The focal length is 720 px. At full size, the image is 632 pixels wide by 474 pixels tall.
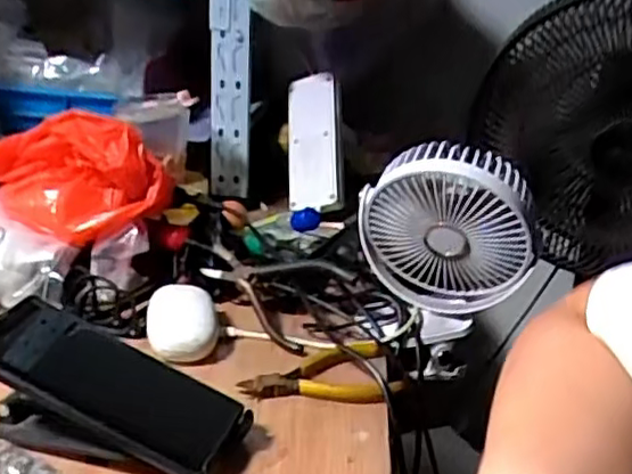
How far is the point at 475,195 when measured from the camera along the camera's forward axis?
60.0cm

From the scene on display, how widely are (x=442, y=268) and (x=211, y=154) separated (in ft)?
1.363

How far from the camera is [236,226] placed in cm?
75.8

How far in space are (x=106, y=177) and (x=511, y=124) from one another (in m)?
0.489

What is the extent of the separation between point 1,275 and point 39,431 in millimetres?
195

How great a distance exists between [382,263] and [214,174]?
36.0cm

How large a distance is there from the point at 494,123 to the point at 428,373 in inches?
19.37

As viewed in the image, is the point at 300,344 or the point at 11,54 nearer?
the point at 300,344

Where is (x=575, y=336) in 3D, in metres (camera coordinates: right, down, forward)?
(0.117, 0.045, 0.322)

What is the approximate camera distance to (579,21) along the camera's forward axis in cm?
85.1

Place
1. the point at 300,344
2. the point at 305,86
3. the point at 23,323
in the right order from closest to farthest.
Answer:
the point at 23,323
the point at 300,344
the point at 305,86

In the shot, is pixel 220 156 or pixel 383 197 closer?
pixel 383 197

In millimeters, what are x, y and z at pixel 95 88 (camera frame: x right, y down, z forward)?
(-318, -214, 1049)

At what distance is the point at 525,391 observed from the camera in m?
0.298

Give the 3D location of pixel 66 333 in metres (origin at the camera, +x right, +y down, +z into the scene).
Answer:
(-0.155, 0.060, 0.455)

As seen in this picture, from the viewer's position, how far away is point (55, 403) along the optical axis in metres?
0.423

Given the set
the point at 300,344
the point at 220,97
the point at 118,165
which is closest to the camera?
the point at 300,344

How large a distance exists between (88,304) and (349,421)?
0.873 feet

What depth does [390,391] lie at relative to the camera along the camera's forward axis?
0.539 metres

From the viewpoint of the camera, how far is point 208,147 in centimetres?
94.4

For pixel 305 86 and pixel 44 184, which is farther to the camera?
pixel 305 86

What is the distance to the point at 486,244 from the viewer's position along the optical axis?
62.6 cm

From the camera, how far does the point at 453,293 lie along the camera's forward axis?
675 millimetres
